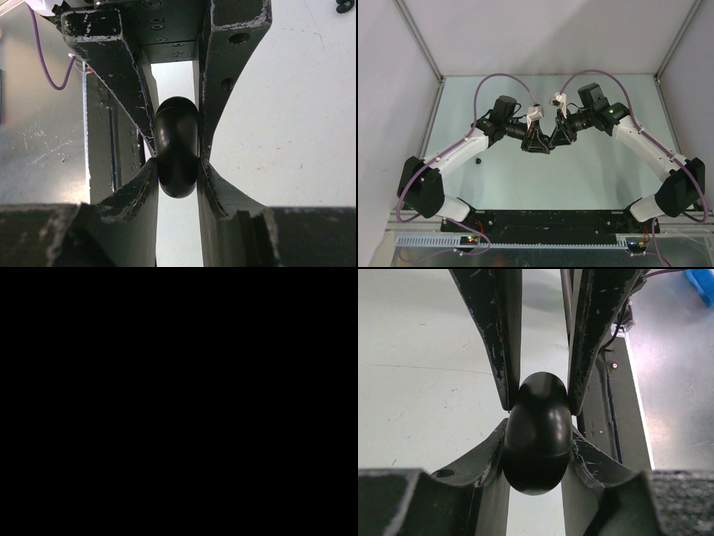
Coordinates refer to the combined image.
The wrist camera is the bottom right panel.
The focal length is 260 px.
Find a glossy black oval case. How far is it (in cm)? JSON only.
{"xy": [537, 433], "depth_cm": 8.9}
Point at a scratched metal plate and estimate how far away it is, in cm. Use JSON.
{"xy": [698, 385], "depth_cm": 55.0}
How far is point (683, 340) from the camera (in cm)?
59.0
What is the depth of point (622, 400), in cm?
44.7
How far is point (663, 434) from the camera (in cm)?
45.6
